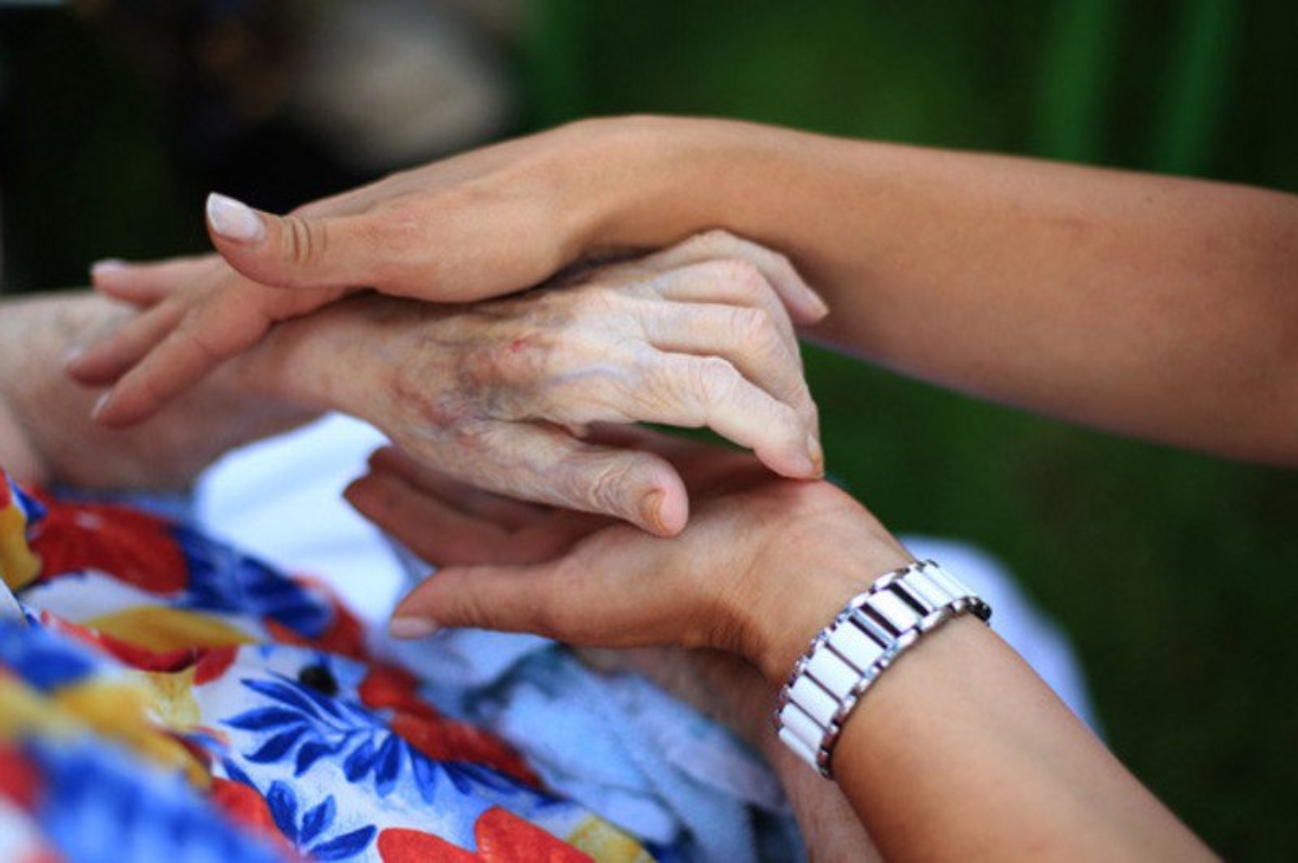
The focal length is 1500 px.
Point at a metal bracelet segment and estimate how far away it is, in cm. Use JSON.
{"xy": [863, 652], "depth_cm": 35.9}
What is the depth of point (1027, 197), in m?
0.448
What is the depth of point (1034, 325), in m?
0.453
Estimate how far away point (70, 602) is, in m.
0.410
